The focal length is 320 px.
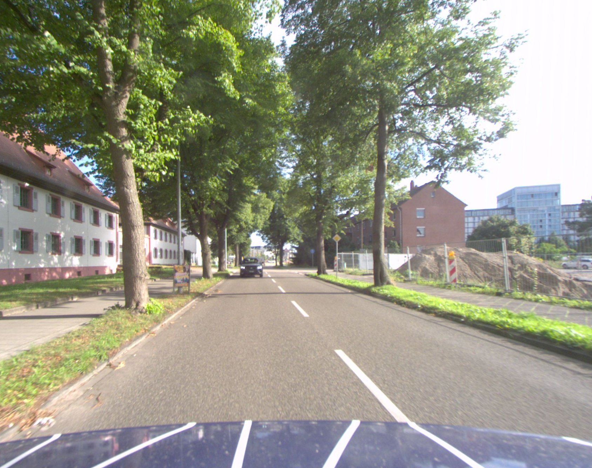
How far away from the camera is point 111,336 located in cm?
569

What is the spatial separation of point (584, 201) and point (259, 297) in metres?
92.2

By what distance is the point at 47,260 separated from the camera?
2094cm

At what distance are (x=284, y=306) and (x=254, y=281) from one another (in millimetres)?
11194

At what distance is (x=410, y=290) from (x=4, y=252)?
22.9 meters

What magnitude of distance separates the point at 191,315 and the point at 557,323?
893cm

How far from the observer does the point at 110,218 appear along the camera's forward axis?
32136mm

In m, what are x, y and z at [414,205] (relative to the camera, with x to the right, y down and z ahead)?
(16.94, -3.94, 50.75)

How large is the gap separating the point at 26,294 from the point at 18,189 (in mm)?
12001

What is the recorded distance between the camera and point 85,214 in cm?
2648

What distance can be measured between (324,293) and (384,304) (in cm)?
334

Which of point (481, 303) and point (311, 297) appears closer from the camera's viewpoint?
point (481, 303)

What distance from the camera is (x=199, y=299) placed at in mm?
12052

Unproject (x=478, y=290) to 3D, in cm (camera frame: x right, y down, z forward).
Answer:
(705, 229, 1369)

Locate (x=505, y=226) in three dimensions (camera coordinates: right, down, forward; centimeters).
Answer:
(4072, -112, 7103)

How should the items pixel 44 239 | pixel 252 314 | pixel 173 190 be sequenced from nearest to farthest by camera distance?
pixel 252 314, pixel 173 190, pixel 44 239

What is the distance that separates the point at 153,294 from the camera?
13042mm

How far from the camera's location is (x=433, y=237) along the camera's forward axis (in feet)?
167

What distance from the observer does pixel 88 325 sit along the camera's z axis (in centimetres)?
668

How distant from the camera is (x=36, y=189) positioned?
797 inches

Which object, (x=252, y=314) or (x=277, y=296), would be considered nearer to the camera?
(x=252, y=314)

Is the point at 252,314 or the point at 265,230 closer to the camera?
the point at 252,314

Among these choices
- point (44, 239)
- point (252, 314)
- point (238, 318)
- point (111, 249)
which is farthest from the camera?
point (111, 249)
